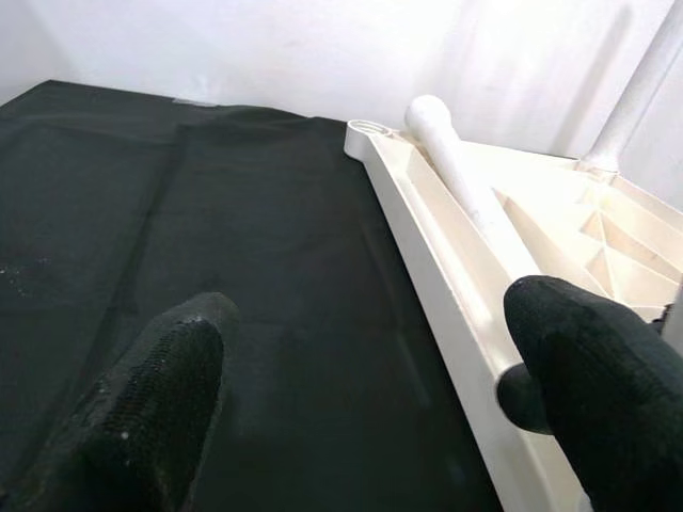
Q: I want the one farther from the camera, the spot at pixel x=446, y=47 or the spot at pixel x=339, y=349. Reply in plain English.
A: The spot at pixel x=446, y=47 is the more distant one.
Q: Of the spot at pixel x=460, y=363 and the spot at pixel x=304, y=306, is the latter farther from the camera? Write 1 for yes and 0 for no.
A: 1
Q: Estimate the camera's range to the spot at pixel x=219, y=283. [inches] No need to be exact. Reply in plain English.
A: 11 inches.
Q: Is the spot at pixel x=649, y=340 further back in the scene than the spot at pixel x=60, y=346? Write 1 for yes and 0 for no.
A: 0
